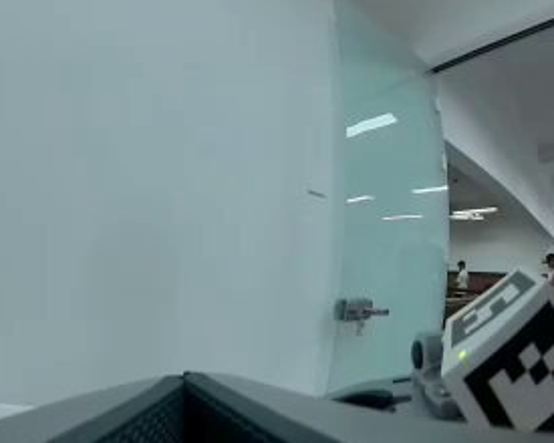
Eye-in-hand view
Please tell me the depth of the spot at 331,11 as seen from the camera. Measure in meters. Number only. 1.373
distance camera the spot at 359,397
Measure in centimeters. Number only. 20.9
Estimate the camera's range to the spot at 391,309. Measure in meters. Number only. 1.374
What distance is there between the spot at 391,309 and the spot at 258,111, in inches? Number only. 40.0
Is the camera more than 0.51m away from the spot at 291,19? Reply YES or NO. YES
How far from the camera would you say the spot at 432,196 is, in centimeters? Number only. 161.8
